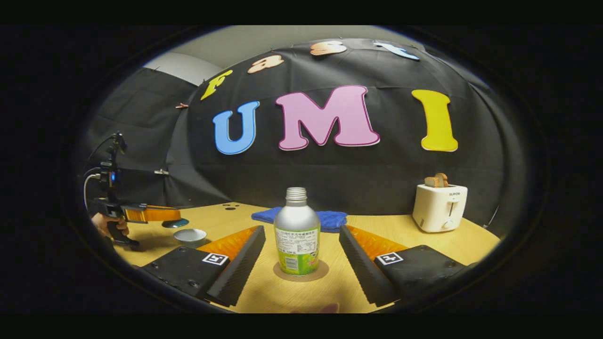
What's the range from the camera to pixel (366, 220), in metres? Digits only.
0.477
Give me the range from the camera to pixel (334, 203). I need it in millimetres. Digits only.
568
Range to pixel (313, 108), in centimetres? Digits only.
49.4
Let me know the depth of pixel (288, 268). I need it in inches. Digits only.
7.6
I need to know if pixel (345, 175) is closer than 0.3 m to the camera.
Nope
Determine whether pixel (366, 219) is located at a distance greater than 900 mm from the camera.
Nope
